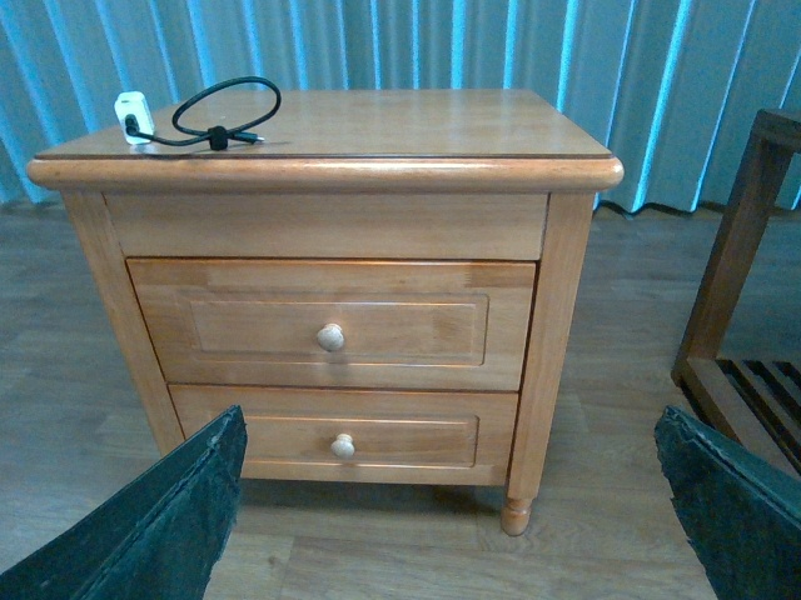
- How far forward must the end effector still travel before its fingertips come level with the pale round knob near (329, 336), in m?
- Approx. 0.307m.
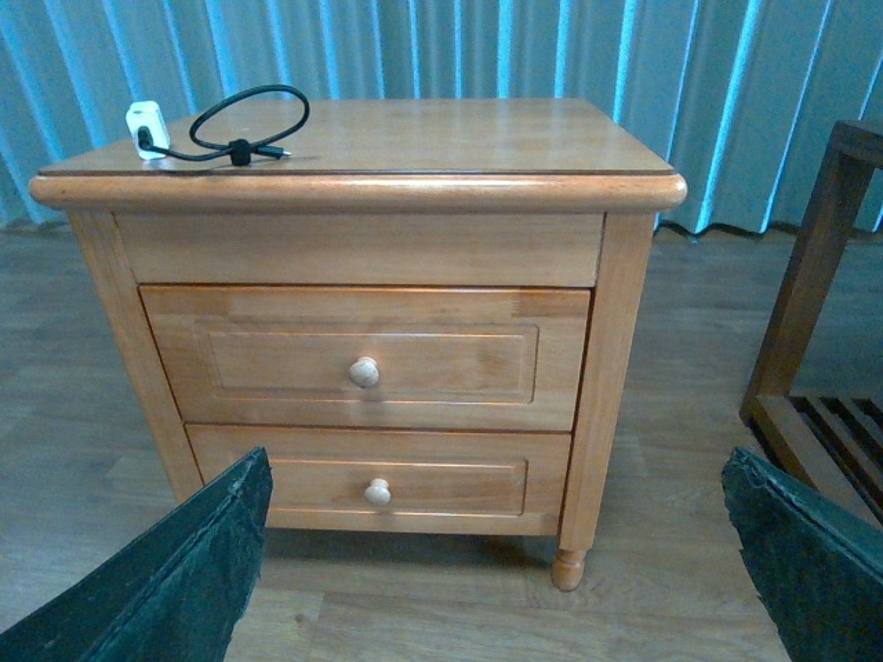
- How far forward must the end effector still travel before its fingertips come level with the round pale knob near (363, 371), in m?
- Approx. 0.306m.
